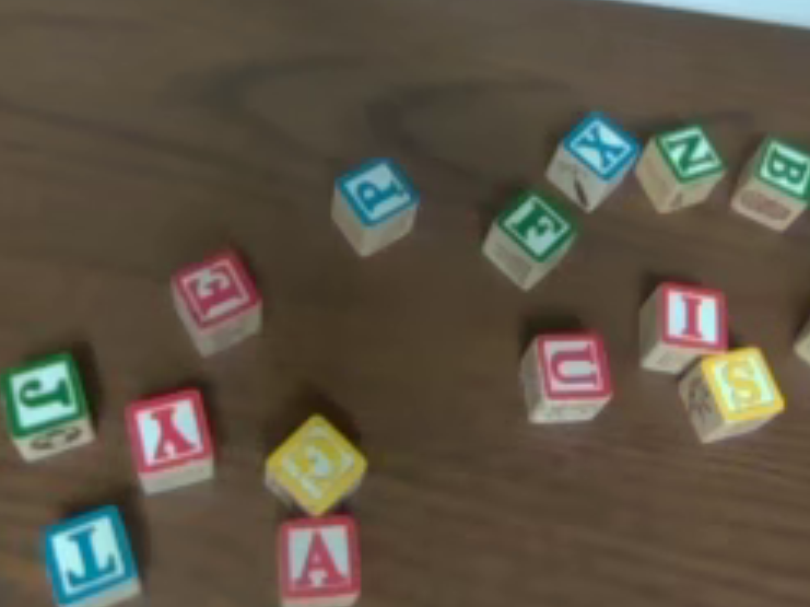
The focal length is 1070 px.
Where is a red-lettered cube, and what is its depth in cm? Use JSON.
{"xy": [218, 303], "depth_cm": 45.9}
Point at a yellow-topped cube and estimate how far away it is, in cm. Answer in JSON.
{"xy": [313, 467], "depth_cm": 42.8}
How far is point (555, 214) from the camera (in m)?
0.499
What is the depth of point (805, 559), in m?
0.459
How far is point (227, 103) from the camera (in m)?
0.548
